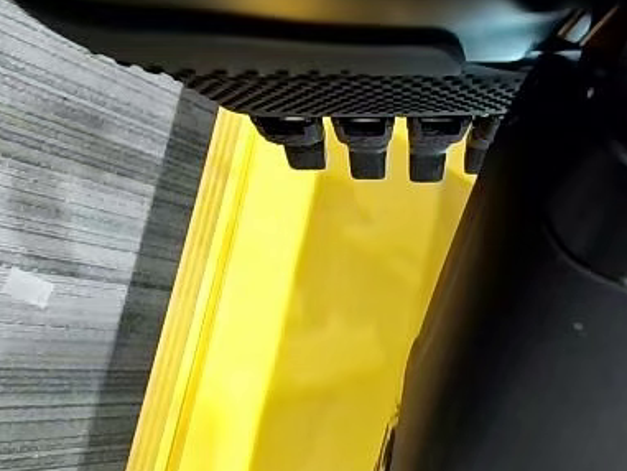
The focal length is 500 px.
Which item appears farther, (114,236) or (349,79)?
(114,236)

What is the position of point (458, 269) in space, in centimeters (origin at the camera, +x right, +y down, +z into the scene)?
(2.4, 0.6, 7.9)

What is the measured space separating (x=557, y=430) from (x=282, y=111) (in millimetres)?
75

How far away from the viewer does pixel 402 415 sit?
0.344 feet

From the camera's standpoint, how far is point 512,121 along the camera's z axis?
0.066 m

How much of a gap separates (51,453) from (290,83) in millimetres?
687

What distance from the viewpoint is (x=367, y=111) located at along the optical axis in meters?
0.094

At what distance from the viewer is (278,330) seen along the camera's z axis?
0.535 m

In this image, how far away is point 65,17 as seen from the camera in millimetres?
67

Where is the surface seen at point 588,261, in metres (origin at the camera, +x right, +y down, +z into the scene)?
(0.038, 0.004, 0.063)

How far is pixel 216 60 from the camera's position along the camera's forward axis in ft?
0.241

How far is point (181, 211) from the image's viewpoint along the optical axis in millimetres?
696

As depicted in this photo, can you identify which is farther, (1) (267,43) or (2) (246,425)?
(2) (246,425)

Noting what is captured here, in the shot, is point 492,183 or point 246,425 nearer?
point 492,183

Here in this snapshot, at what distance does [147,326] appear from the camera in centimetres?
69.2

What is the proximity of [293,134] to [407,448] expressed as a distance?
86 millimetres

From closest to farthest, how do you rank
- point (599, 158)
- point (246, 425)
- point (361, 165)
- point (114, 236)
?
point (599, 158), point (361, 165), point (246, 425), point (114, 236)

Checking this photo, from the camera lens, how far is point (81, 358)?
2.122 feet

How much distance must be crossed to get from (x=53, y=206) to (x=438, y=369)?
1.962 ft

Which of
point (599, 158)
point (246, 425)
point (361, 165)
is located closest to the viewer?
point (599, 158)

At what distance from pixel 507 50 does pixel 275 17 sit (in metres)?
0.031

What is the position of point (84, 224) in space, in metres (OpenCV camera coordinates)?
(-0.252, -0.013, 0.622)

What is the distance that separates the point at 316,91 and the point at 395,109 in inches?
0.65
